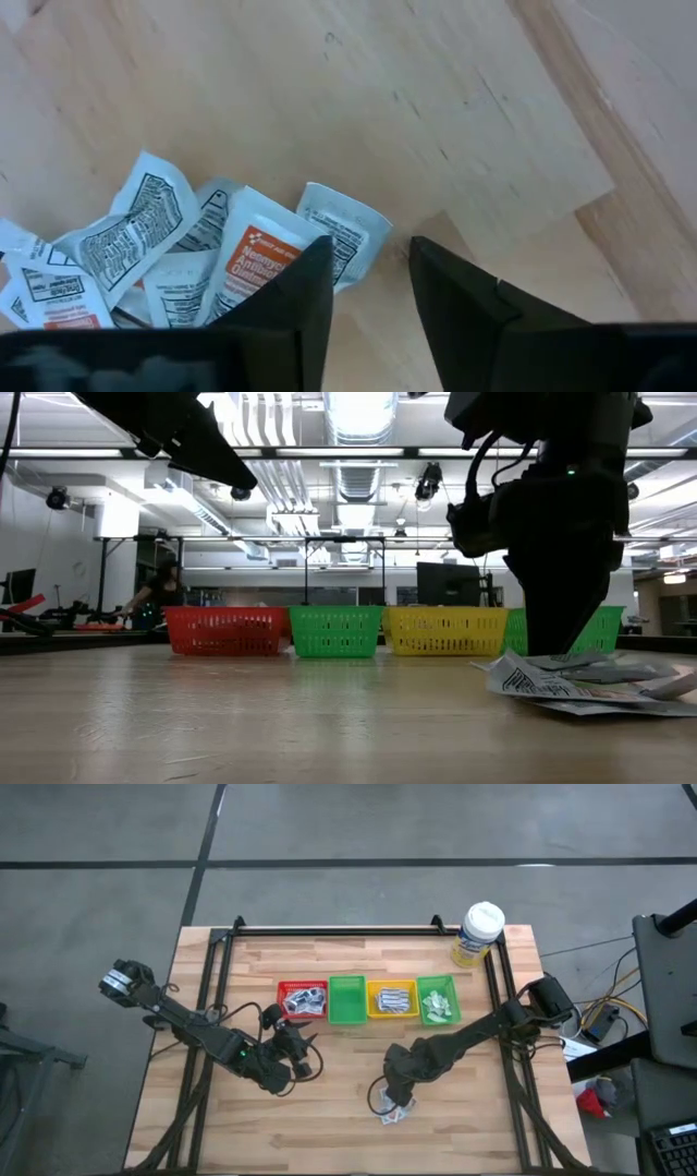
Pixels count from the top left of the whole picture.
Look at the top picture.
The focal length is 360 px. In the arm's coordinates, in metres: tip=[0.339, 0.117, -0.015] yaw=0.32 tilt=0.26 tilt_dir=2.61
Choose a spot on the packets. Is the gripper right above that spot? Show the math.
Packets: at (196, 256)
Spot straight below the gripper: (381, 254)
Offset right in the picture ~ -0.050 m
Offset up in the picture ~ 0.002 m
Picture right, in the arm's axes = (cos(yaw), sin(yaw)) = (cos(0.32), sin(0.32)) = (0.949, 0.315)
Picture up, in the arm's axes = (-sin(yaw), cos(yaw)) = (-0.315, 0.949)
Move = offset right * picture right + offset up * picture up = -0.050 * (0.949, 0.315) + 0.002 * (-0.315, 0.949) = (-0.048, -0.014) m
Goal = tip + move = (0.339, 0.117) + (-0.048, -0.014) = (0.291, 0.103) m
Length of the move = sqrt((-0.048)**2 + (-0.014)**2) = 0.050 m
Lined up (within 0.02 m)? 0.050 >= 0.02, so no
